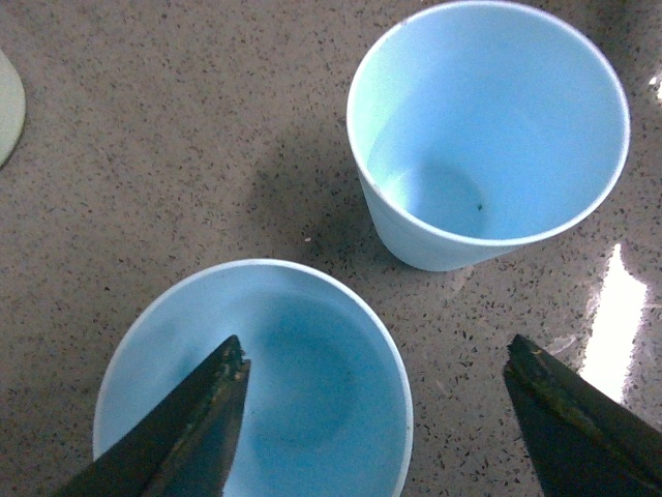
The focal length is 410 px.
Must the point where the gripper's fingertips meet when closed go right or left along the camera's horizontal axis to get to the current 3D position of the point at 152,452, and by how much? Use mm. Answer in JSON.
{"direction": "left", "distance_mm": 36}

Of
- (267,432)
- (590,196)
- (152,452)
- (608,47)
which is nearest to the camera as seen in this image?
(152,452)

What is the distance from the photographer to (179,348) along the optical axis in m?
0.123

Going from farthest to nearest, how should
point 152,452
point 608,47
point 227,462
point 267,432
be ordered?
point 608,47 > point 267,432 > point 227,462 > point 152,452

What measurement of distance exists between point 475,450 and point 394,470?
3.22 inches

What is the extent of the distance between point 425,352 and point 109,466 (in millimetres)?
139

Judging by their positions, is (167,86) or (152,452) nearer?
(152,452)

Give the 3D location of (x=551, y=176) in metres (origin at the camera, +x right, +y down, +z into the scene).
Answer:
(0.073, -0.026, 0.135)

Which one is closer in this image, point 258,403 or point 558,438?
point 558,438

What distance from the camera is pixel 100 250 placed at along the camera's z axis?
0.651ft

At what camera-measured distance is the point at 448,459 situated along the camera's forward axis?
0.550ft

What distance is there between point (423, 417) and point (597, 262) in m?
0.104

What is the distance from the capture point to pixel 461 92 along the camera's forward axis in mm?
148

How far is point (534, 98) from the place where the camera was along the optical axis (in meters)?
0.133

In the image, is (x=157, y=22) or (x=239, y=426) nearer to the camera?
(x=239, y=426)

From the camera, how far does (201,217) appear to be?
0.199m

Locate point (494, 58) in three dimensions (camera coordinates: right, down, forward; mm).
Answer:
(52, -62, 131)

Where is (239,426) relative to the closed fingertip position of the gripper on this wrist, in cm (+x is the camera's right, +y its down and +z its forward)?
(-3.0, 1.7, -0.9)

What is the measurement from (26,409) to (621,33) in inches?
13.43

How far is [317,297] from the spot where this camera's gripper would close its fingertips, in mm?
33

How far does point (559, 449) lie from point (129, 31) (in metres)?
0.270

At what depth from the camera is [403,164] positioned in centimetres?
18.9

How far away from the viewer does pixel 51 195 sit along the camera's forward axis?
207 mm

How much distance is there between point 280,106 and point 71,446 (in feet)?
0.606

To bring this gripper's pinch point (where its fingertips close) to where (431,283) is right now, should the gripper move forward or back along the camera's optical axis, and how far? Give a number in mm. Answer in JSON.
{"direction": "forward", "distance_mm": 84}

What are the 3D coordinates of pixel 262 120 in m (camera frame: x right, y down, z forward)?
(-0.035, -0.068, 0.209)

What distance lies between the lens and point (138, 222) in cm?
20.1
